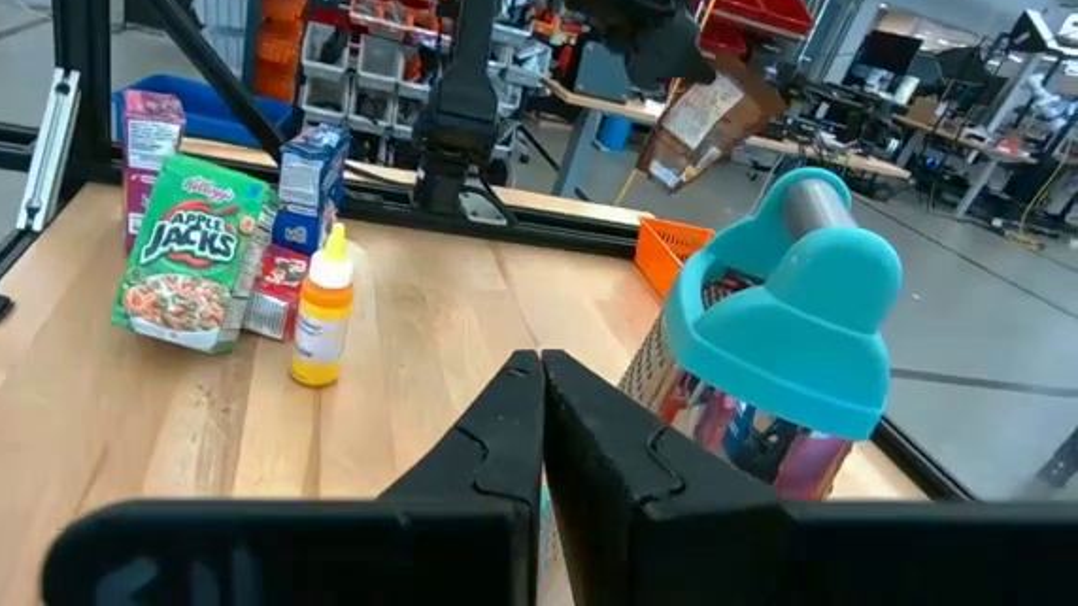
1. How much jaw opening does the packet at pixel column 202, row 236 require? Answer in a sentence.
A gripper closing on the packet at pixel column 202, row 236 needs an opening of about 7.8 centimeters.
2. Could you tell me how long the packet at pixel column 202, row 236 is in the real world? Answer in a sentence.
Measured along its longest side, the packet at pixel column 202, row 236 is about 11.9 centimeters.
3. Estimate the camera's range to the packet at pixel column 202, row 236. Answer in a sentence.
Measured from the camera, the packet at pixel column 202, row 236 is 40.4 centimeters away.
